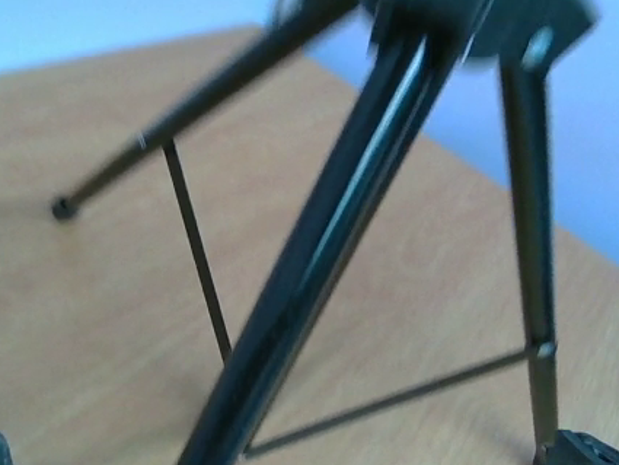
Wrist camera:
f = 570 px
From the viewpoint of this photo, pixel (98, 391) is 307 mm away.
Along the camera's viewing axis, the tripod leg seen at (293, 296) is 138 mm out.
The tripod leg seen at (293, 296) and pixel (8, 153) sit about 371 mm from each other.
The distance from the camera to pixel (2, 417) comes out to 279 mm.
The distance from the camera to pixel (398, 198) comes out to 547 mm.
Of pixel (444, 126) and pixel (140, 210), the shallower in depth is pixel (140, 210).
Pixel (140, 210) lies at a distance from pixel (398, 198) of about 244 mm.
The actual distance between pixel (98, 391) and pixel (2, 417) is close to 50 mm.
